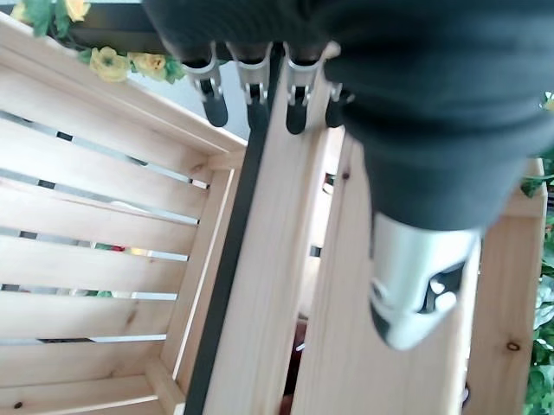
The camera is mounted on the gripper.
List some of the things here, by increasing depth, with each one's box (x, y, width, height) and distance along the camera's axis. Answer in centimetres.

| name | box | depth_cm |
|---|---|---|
| wooden crate | [202, 127, 344, 288] | 10.5 |
| yellow artificial flower | [128, 53, 39, 27] | 25.9 |
| yellow artificial flower | [89, 47, 42, 35] | 26.9 |
| wooden crate | [0, 13, 246, 402] | 40.1 |

